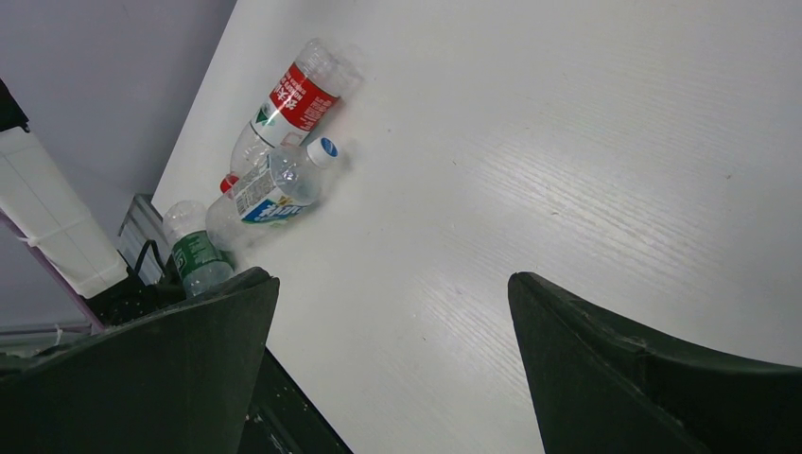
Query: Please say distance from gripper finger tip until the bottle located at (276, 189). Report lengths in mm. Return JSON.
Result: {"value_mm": 323}
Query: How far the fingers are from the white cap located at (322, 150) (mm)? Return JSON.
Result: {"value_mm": 310}
